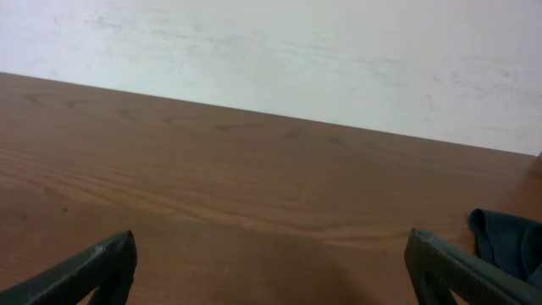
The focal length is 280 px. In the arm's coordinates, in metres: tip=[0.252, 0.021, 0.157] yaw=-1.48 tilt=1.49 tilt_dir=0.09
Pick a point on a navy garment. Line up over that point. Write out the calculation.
Navy garment: pixel (509, 234)
Spot straight below the gripper: below the picture
Error right in the picture: about 0.309 m
Error up in the picture: about 0.181 m
Picture right, in the arm's axes = (cos(yaw), sin(yaw)) = (cos(-1.48), sin(-1.48)) = (0.091, -0.996)
Picture up, in the arm's axes = (-sin(yaw), cos(yaw)) = (0.996, 0.091)
Move = error right * picture right + error up * picture up = 0.309 * (0.091, -0.996) + 0.181 * (0.996, 0.091) = (0.208, -0.291) m
Goal = tip + move = (0.252, 0.021) + (0.208, -0.291) = (0.460, -0.270) m
Length of the move = sqrt(0.208^2 + (-0.291)^2) = 0.358 m
Lined up before the move (within 0.02 m)? 0.358 >= 0.02, so no
